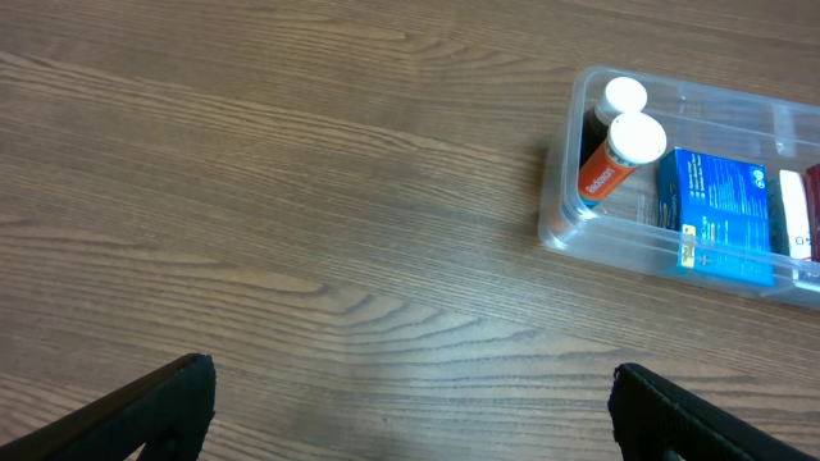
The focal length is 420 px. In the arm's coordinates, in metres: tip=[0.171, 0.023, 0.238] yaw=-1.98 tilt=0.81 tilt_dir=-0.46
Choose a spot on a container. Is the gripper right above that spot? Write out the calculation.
Container: at (752, 128)
Spot straight below the gripper: (392, 381)
Gap right in the image ≈ 0.288 m
Gap up in the image ≈ 0.196 m
Image right, in the arm's axes = (cos(yaw), sin(yaw)) = (cos(-1.98), sin(-1.98)) = (-0.398, -0.917)
Image up, in the arm's axes = (-sin(yaw), cos(yaw)) = (0.917, -0.398)
Move = gap right × image right + gap up × image up = 0.288 × (-0.398, -0.917) + 0.196 × (0.917, -0.398) = (0.065, -0.342) m
Target = tip + move = (0.171, 0.023) + (0.065, -0.342) = (0.236, -0.319) m
Length of the move = √(0.065² + (-0.342)²) = 0.348 m
Lined up (within 0.02 m)? 0.348 ≥ 0.02, so no
